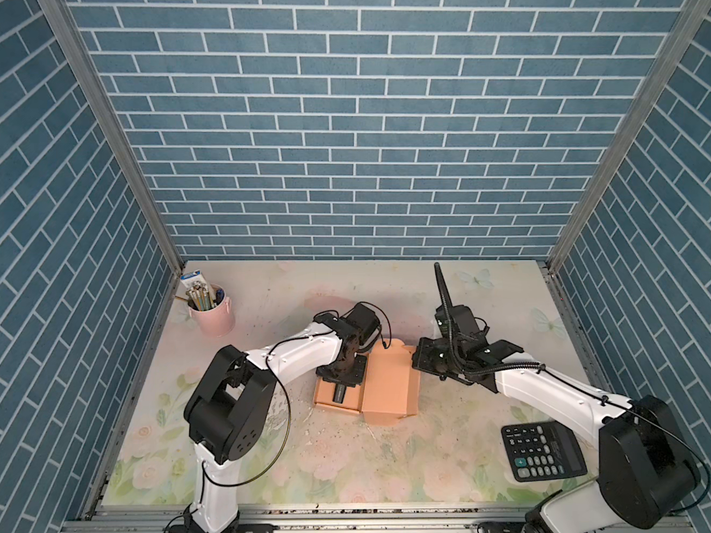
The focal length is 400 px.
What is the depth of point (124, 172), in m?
0.990
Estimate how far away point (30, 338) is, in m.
0.695
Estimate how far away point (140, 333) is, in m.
1.068
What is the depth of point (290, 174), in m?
1.033
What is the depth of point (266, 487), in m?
0.822
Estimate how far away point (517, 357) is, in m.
0.620
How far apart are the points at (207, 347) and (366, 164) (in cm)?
63.2
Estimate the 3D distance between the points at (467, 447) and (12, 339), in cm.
89.2
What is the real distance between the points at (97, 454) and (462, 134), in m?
1.125
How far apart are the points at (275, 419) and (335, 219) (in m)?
0.574
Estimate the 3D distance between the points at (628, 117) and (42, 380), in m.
1.338
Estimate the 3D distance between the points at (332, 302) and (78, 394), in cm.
63.4
